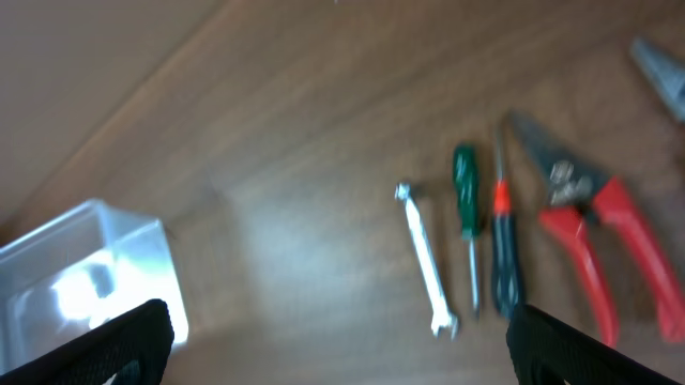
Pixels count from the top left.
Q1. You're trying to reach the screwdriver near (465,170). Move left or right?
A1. right

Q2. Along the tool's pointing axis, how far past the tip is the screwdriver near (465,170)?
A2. around 6.9 in

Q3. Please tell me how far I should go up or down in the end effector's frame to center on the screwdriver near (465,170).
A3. down by 0.9 in

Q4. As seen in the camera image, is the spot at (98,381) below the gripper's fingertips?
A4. yes

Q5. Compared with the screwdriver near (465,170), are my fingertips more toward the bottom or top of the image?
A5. bottom

